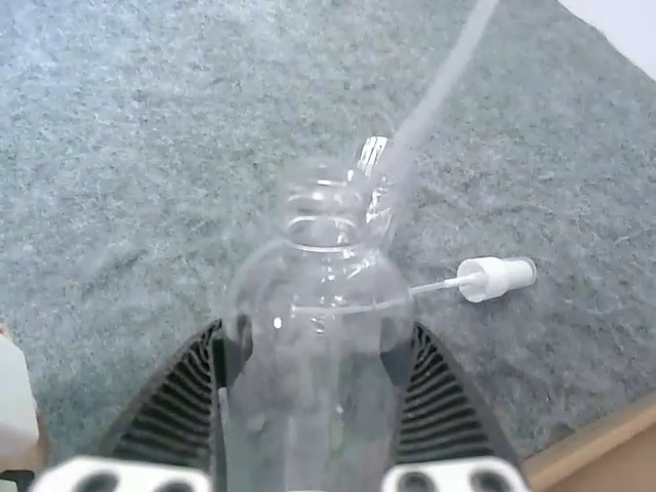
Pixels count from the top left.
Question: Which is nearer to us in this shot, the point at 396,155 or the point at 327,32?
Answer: the point at 396,155

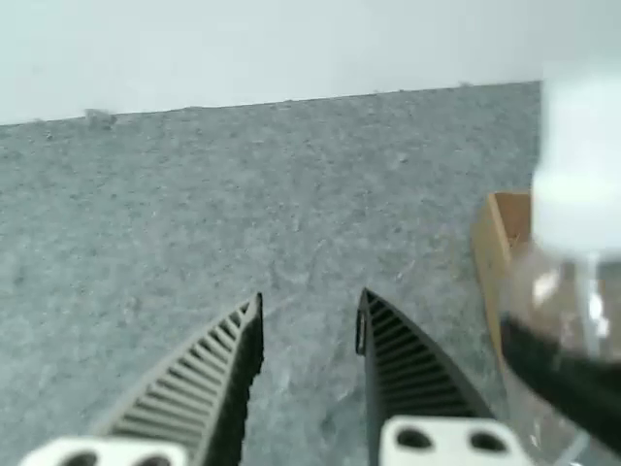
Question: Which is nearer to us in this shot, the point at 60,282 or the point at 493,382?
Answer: the point at 493,382

